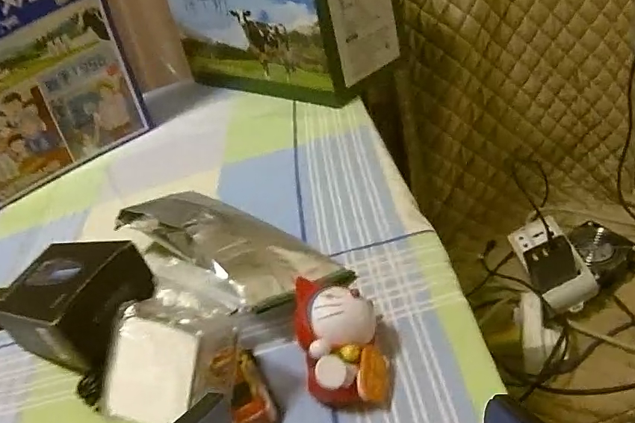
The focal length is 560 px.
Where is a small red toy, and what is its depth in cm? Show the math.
Pixel: (335, 321)
Edge pixels: (326, 285), (355, 405)
Size in the image = √((355 - 326)² + (405 - 285)²) = 123 px
Real size ≈ 6.7 cm
Distance = focal length × real size / size in the image = 560 × 6.7 / 123 = 30.5 cm
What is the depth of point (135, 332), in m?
0.287
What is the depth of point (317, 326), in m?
0.295
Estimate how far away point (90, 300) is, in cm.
32.1
